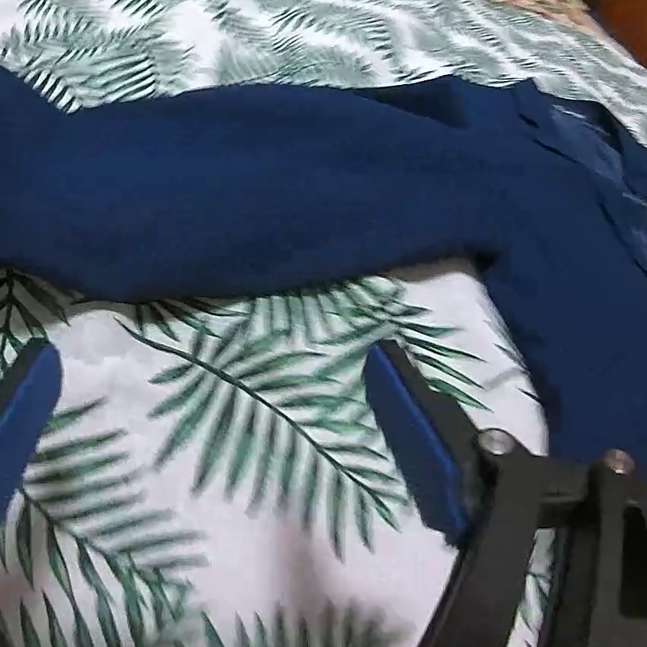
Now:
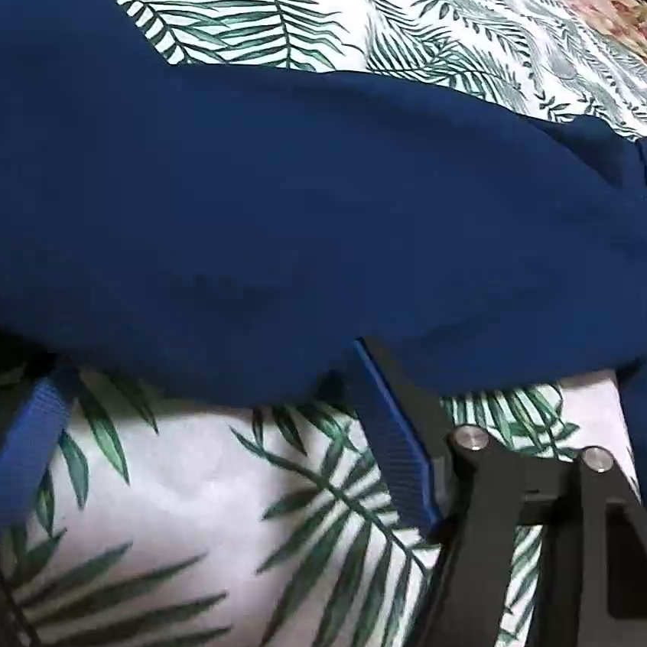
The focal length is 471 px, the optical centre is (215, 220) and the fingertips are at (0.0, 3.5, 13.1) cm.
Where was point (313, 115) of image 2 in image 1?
[162, 128]
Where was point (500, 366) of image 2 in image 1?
[323, 266]
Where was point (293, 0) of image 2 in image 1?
[160, 44]
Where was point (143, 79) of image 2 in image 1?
[44, 129]
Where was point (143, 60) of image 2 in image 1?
[44, 116]
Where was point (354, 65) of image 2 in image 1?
[203, 84]
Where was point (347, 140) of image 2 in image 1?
[184, 136]
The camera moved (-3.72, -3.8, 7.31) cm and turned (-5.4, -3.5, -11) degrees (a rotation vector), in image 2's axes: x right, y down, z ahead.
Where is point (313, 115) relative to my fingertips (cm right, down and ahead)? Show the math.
In image 1: (162, 128)
Lens distortion: small
With the camera's turn undone = (162, 128) rotated by (5.4, 3.5, 11) degrees = (213, 76)
Shift in x = 213 - 313 = -100 px
Pixels from centre = 213 - 215 = -2 px
Depth = (focal length * move right - pixels from centre * move ahead) / shift = (471 * (-3.72) - (-2) * 7.31) / (-100) = (-1752.12 - (-14.62)) / (-100) = -1737.5 / (-100) = 17.4 cm
Right of the camera: about 3.8 cm
Down from the camera: about -4.0 cm
From the fingertips = (right, down, depth) - fingertips = (3.8, -4.0, 17.4) - (0.0, 3.5, 13.1) = (3.8, -7.5, 4.3) cm
Is that point where the fingertips would close? no
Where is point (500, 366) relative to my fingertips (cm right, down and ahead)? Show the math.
In image 1: (323, 266)
Lens distortion: too large to triangulate
Depth by eye: about 13.6 cm
Right of the camera: about 9.9 cm
Down from the camera: about 5.1 cm
From the fingertips = (right, down, depth) - fingertips = (9.9, 5.1, 13.6) - (0.0, 3.5, 13.1) = (9.9, 1.6, 0.5) cm
Is that point where the fingertips would close? no
